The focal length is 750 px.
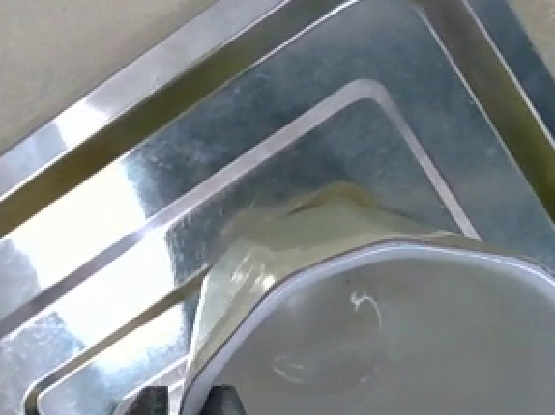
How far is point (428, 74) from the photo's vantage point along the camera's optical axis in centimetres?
23.9

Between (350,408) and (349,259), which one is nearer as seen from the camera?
(349,259)

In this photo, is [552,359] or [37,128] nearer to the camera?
[552,359]

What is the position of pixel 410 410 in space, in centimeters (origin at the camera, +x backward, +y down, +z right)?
(-18.7, 5.1, 3.3)

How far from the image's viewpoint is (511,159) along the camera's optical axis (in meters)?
0.241

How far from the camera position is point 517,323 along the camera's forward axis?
151mm

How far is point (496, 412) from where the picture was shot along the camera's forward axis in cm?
16.4

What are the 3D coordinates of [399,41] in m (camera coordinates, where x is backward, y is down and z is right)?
(-0.238, -0.050, 0.037)

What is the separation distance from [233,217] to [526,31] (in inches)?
4.07

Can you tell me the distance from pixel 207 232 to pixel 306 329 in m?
0.048

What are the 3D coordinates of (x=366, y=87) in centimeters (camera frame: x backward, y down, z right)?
(-23.8, -3.6, 2.7)

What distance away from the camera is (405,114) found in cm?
23.9

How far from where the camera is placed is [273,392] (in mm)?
205

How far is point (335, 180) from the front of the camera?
240 millimetres

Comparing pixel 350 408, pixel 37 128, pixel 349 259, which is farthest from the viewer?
pixel 37 128

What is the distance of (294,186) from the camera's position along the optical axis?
0.784 ft

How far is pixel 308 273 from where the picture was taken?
125 millimetres

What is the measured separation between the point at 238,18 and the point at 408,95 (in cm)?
5.7

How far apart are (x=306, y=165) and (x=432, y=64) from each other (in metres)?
0.049

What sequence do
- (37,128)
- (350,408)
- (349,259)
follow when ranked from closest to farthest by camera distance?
(349,259)
(350,408)
(37,128)

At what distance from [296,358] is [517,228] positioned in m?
0.085

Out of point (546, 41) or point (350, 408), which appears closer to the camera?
point (350, 408)

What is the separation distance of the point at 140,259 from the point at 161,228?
0.012 m
